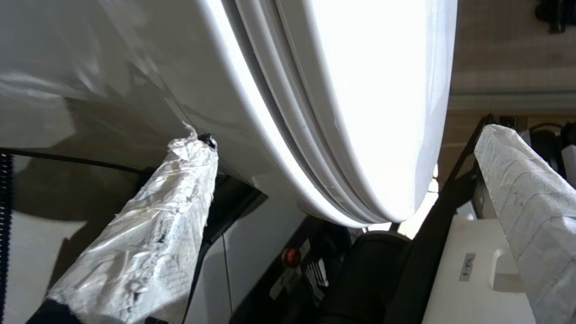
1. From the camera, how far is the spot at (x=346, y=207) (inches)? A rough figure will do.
9 in.
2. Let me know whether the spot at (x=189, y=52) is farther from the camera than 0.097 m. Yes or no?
Yes.
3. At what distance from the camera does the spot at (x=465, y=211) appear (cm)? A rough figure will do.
48 cm.
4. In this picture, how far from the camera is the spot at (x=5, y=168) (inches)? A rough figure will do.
18 in.
